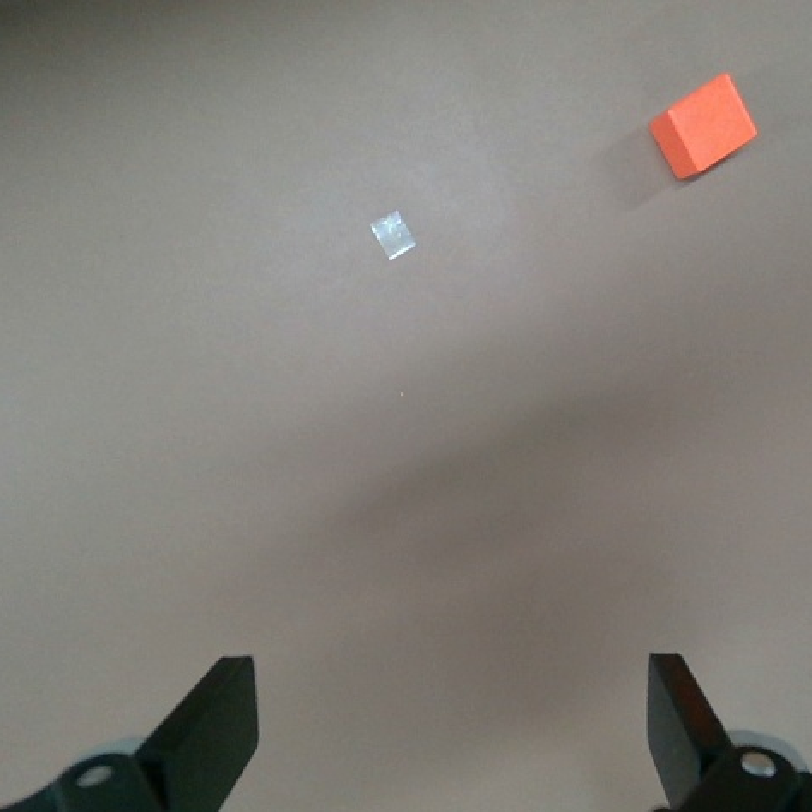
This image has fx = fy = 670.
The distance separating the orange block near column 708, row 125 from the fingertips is 43.4 centimeters.
